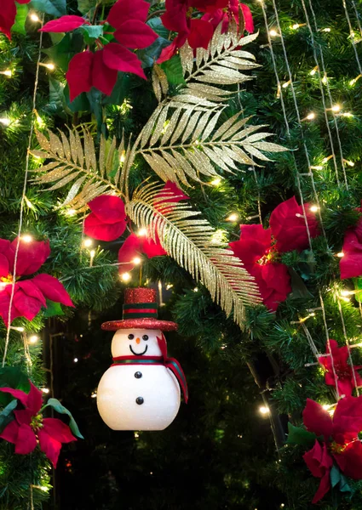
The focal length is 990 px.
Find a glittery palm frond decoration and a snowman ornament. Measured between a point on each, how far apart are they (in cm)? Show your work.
Glittery palm frond decoration: at (194, 248), depth ~ 163.9 cm
Snowman ornament: at (140, 369), depth ~ 166.4 cm
Offset in the image plane ~ 22.2 cm
Depth offset = 166.4 - 163.9 = 2.5 cm
Total distance = sqrt(offset in the image plane**2 + depth offset**2) = sqrt(22.2**2 + 2.5**2) = 22.3 cm
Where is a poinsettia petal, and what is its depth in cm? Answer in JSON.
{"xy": [292, 226], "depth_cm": 169.4}
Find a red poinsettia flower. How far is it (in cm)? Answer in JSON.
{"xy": [272, 245], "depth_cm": 171.5}
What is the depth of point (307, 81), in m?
1.89
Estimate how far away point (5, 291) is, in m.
1.58
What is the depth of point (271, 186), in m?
1.83
